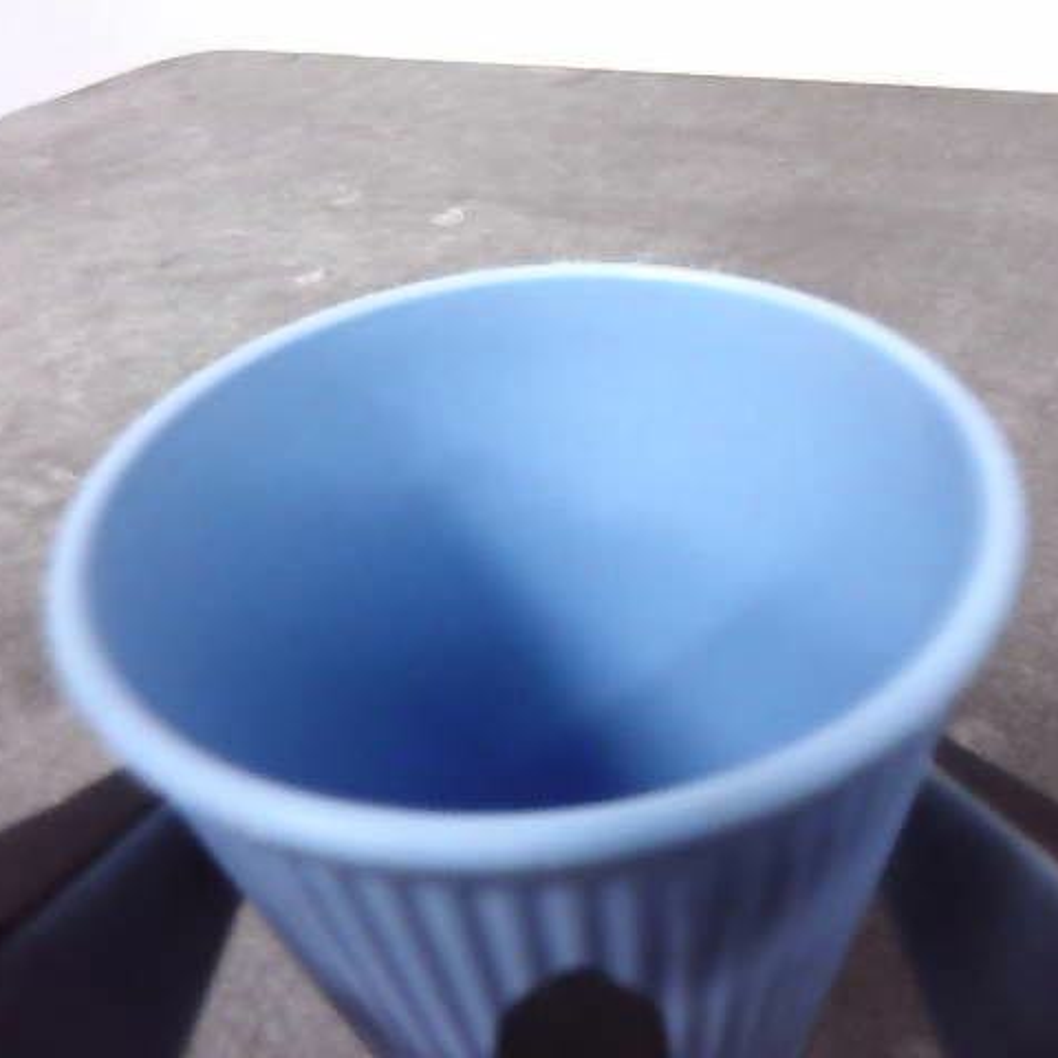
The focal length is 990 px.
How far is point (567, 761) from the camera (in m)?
0.150
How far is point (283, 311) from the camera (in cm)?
37.9
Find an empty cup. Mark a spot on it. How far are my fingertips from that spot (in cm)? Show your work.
Where the fingertips would meet: pixel (565, 717), depth: about 13.4 cm
Empty cup: pixel (549, 574), depth: about 13.6 cm
Ahead = object depth - fingertip depth = 13.6 - 13.4 = 0.2 cm
Right of the fingertips: about -0.2 cm
Down from the fingertips: about -1.9 cm
Straight-line distance = sqrt(ahead^2 + right^2 + down^2) = sqrt(0.2^2 + (-0.2)^2 + (-1.9)^2) = 1.9 cm
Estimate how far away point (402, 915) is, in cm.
6.8
